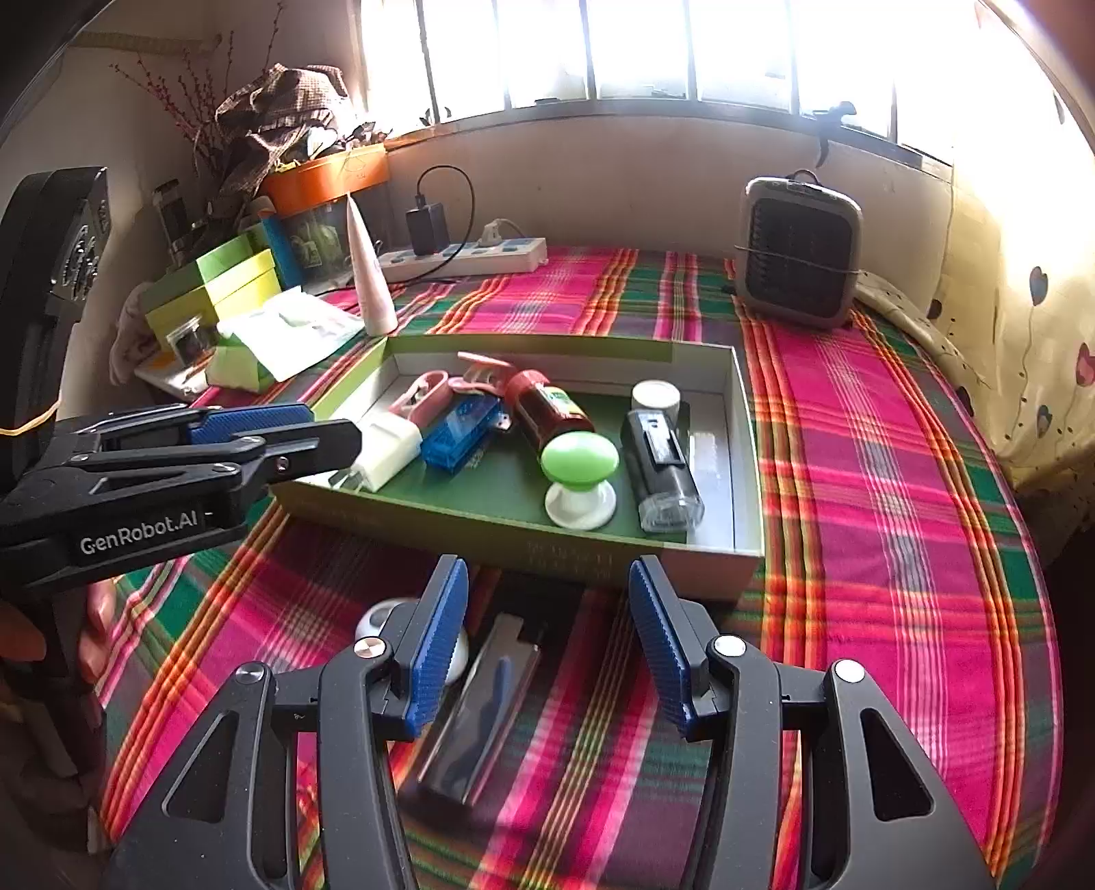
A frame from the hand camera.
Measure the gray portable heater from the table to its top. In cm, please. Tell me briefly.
It stands 12.5cm high.
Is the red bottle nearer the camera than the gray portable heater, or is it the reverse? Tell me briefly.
The closer one is the red bottle.
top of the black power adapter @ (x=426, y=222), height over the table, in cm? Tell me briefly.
It reaches 8.8cm.
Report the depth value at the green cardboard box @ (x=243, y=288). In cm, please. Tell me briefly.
Somewhere near 48.7cm.
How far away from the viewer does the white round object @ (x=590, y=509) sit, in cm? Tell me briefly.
Somewhere near 18.9cm.
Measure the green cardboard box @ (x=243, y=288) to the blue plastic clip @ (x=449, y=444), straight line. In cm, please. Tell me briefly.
55.5cm or so.
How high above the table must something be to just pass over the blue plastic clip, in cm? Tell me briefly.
It reaches 1.8cm.
